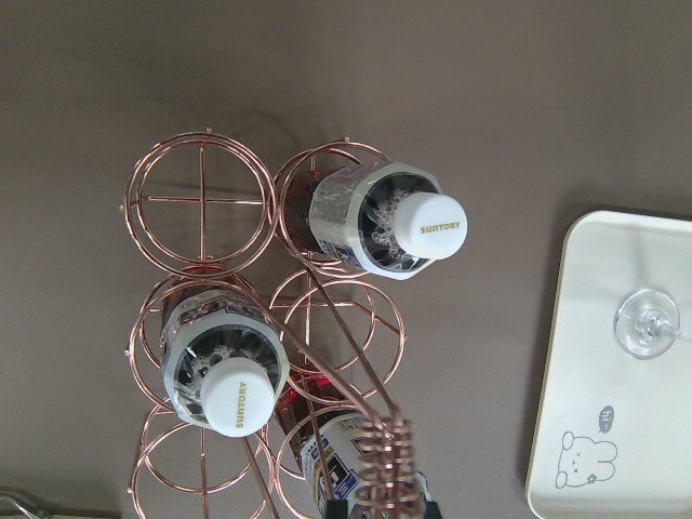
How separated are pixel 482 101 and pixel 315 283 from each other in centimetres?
21.8

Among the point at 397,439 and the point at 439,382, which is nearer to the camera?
the point at 397,439

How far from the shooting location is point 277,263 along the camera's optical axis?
435 mm

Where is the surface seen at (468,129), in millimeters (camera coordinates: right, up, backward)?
(108, 118, -445)

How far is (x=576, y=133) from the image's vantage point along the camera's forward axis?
1.508 feet

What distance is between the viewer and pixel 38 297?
41.0 cm

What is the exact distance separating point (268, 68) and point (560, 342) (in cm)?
36.4

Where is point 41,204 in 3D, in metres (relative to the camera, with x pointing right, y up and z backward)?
(-0.244, 0.046, -0.402)

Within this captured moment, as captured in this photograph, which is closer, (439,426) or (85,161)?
(85,161)

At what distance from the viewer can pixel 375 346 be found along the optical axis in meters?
0.457

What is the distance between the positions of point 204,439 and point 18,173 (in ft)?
0.878

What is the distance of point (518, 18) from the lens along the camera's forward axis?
1.443 ft

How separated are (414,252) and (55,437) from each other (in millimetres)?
359

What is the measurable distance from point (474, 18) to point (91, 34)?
31.4 centimetres

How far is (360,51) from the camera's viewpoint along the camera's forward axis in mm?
424

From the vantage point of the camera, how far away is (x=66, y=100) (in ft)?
1.297

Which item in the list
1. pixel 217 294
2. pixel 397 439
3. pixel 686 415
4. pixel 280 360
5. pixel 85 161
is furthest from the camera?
pixel 686 415

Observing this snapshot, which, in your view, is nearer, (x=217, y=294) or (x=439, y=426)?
(x=217, y=294)

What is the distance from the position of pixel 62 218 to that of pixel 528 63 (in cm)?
41.7

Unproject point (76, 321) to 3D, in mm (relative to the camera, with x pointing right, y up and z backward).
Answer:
(-224, -49, -417)

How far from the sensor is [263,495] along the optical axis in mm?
451

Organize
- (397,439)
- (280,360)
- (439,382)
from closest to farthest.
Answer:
(397,439) < (280,360) < (439,382)

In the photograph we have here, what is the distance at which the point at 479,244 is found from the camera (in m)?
0.459
